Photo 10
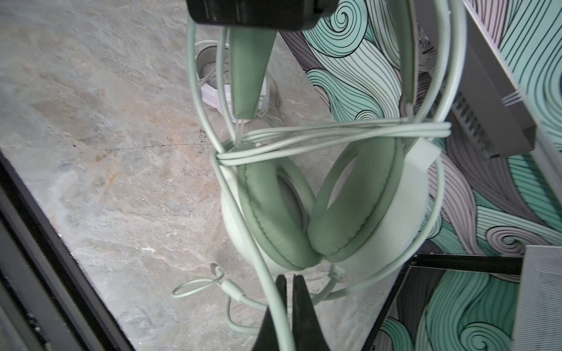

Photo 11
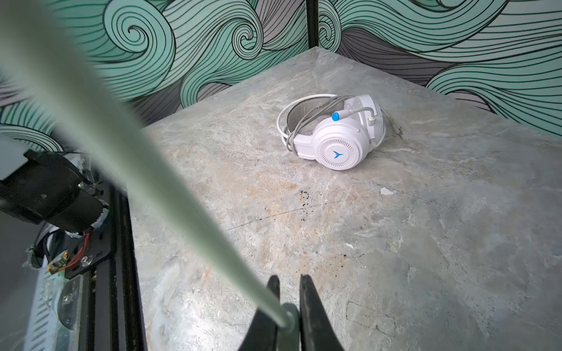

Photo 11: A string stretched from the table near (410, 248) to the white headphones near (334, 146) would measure 17.7 centimetres.
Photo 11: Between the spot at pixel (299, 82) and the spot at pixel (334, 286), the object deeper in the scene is the spot at pixel (299, 82).
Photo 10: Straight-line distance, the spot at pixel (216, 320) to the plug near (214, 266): 9.1 centimetres.
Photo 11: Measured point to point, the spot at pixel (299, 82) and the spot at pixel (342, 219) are 43.9 centimetres apart.
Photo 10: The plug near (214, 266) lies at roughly 40.4 centimetres from the camera.
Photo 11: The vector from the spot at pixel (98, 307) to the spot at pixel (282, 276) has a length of 27.5 centimetres.
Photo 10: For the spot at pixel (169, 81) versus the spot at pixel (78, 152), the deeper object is the spot at pixel (169, 81).
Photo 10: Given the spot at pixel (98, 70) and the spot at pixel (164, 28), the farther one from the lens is the spot at pixel (164, 28).
